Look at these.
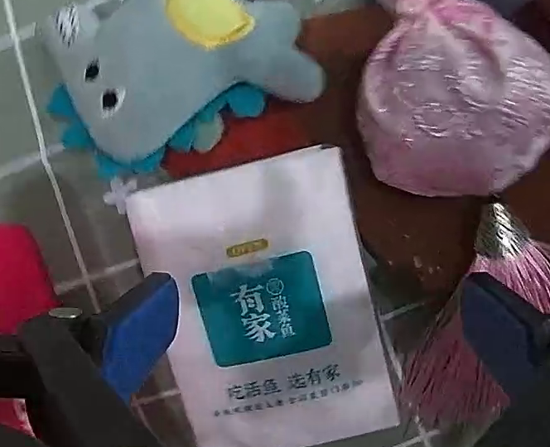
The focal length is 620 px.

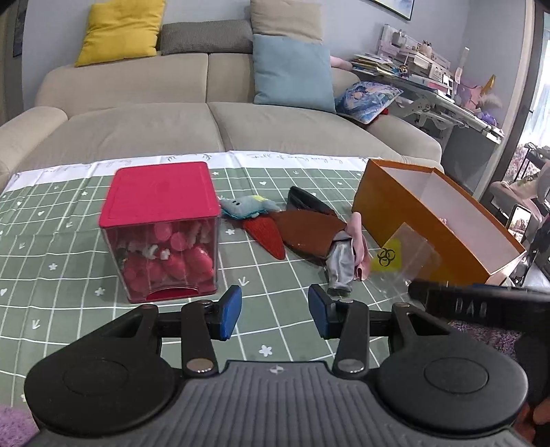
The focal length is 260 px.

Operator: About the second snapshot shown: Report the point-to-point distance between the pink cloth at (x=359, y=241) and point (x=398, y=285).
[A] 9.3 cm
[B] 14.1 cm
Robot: [A]
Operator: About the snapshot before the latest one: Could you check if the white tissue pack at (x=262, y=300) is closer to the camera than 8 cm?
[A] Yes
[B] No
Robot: [B]
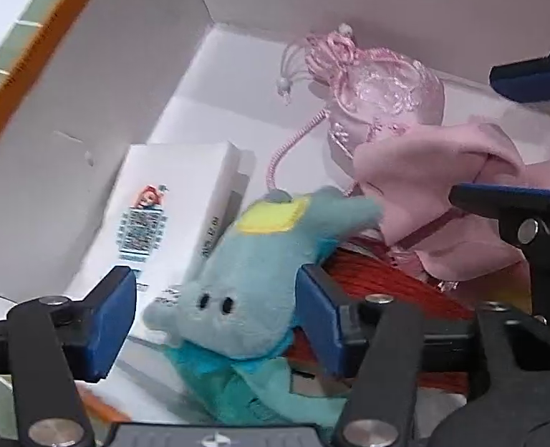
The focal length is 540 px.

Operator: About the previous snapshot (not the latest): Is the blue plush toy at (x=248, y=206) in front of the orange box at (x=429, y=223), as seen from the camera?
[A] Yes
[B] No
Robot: [B]
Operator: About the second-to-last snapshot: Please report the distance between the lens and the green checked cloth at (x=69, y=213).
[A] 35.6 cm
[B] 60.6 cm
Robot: [A]
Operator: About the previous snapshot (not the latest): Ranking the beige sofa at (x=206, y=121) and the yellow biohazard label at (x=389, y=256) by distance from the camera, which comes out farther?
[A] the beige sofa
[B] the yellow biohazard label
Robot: [A]
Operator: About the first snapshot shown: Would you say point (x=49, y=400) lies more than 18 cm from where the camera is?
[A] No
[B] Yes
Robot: [A]
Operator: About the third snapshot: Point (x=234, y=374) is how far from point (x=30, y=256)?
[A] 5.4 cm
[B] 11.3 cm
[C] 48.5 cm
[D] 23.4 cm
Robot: [B]
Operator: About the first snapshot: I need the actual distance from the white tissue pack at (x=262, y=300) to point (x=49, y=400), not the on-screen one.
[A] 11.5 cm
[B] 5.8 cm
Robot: [A]
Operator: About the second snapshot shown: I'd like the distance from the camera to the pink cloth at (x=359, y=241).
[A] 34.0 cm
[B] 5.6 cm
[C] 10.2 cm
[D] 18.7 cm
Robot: [A]
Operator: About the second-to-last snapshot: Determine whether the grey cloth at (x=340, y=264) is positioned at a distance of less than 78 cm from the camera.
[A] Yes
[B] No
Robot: [A]
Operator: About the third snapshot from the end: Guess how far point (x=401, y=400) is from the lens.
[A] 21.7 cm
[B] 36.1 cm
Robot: [A]
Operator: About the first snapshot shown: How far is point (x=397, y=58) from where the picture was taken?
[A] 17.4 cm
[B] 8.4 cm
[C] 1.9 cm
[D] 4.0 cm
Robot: [A]
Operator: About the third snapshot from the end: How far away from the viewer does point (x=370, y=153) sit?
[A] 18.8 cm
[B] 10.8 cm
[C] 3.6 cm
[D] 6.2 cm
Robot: [A]
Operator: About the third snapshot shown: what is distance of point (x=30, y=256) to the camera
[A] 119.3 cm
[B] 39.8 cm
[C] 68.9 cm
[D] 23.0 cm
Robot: [D]
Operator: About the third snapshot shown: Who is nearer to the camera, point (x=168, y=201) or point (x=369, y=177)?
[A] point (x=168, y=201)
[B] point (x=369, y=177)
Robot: [B]
